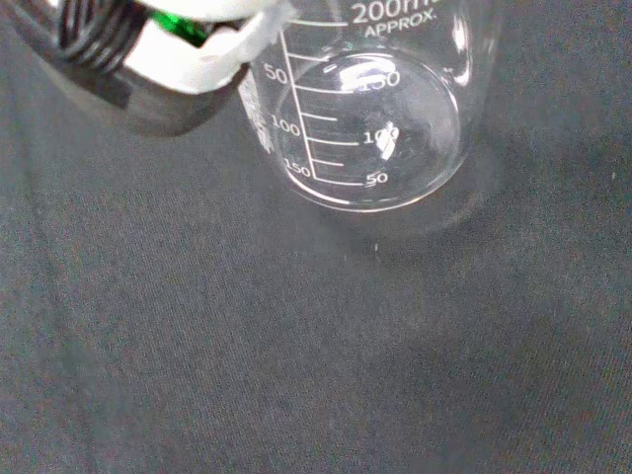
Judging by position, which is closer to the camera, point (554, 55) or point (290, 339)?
point (290, 339)

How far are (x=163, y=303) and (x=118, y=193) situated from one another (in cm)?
4.7

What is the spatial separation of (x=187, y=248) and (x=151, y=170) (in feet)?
0.12

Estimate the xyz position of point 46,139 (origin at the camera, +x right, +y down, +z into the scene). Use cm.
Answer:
(-9.8, -3.5, 21.9)

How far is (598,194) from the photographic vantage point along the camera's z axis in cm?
19.7

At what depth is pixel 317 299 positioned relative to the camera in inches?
7.11

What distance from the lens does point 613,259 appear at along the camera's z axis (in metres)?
0.18

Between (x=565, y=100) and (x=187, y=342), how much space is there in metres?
0.16

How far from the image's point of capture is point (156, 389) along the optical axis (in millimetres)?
169

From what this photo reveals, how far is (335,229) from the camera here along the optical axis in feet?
0.63

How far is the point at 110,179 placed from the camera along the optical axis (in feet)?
0.69

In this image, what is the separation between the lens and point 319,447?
0.16 meters

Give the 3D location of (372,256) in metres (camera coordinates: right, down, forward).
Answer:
(0.017, 0.006, 0.186)

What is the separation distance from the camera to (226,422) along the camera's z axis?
0.16 meters

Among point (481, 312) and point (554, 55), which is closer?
point (481, 312)

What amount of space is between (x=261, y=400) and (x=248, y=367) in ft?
0.03

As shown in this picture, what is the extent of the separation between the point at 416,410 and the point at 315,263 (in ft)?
0.17

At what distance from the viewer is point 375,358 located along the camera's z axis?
17.1 cm

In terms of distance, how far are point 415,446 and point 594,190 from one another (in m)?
0.10

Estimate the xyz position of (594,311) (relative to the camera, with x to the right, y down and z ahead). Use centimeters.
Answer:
(8.0, 2.1, 17.6)
